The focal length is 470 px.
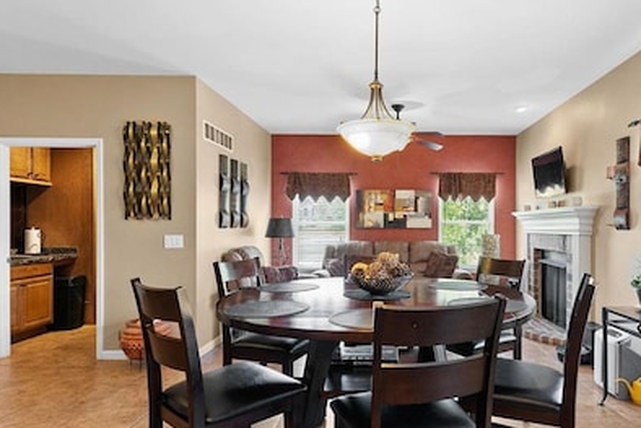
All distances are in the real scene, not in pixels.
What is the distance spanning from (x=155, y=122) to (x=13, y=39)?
109 cm

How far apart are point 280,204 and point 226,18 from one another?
417 centimetres

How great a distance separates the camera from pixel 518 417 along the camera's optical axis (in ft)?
5.63

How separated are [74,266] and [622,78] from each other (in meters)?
6.32

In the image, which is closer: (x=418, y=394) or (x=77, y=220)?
(x=418, y=394)

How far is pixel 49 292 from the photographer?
231 inches

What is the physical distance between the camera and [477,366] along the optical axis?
142 centimetres

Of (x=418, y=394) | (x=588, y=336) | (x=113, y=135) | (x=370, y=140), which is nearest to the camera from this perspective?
(x=418, y=394)

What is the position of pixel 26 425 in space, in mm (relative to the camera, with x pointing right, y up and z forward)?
(-1745, -1293, 3159)

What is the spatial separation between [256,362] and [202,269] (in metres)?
2.07

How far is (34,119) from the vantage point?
4714 mm

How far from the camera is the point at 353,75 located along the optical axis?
4.34m

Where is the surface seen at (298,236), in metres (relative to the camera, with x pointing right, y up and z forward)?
(-0.28, -0.35, 7.31)

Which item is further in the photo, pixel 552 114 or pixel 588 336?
pixel 552 114

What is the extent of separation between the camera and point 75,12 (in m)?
3.38

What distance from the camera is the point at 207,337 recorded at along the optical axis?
4.77 m

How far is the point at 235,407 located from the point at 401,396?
27.3 inches

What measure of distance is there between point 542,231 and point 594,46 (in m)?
2.45

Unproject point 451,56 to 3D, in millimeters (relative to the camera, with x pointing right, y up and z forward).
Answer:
(1078, 1279, 3746)

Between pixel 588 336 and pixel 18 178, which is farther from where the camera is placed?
pixel 18 178

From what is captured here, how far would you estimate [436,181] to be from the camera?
696 cm

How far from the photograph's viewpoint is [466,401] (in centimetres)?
182

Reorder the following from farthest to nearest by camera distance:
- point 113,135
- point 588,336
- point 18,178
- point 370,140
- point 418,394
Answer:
point 18,178 → point 113,135 → point 588,336 → point 370,140 → point 418,394
